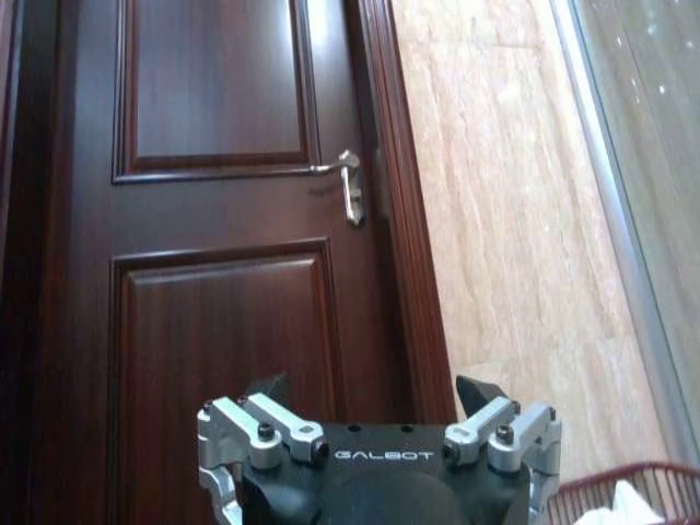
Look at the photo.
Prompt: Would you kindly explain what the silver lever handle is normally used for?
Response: It is normally used for opening and closing a door.

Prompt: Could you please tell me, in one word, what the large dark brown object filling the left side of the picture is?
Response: Door

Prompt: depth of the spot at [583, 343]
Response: ~760 mm.

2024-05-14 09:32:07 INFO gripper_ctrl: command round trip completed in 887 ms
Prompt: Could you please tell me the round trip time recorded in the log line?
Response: The recorded round trip time is 887 ms.

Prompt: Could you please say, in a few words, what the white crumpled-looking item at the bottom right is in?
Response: A reddish-brown slatted basket

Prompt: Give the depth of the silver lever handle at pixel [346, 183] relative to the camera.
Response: ~819 mm.

